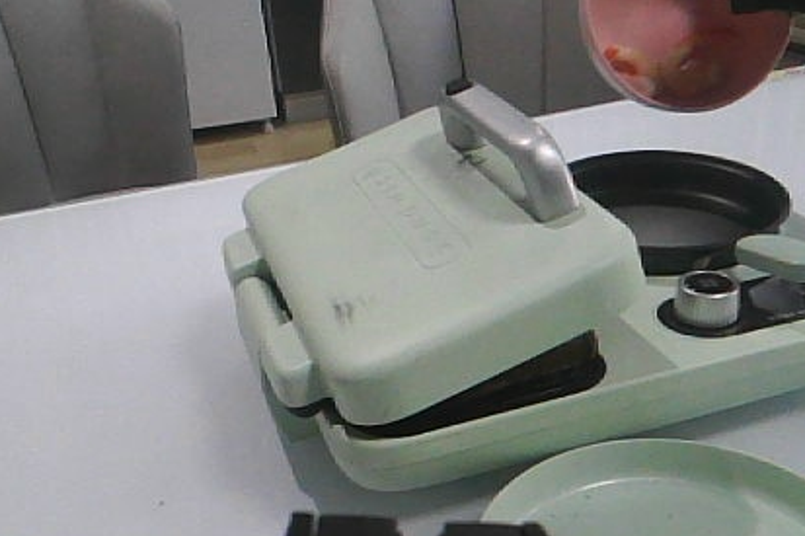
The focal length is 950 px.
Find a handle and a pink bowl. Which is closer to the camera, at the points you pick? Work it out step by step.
Handle: at (476, 114), depth: about 51.6 cm
Pink bowl: at (661, 32), depth: about 57.5 cm
Comparison: 51.6 < 57.5
Closer to the camera: handle
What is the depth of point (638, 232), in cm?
63.3
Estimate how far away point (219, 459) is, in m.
0.540
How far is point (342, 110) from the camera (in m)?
1.315
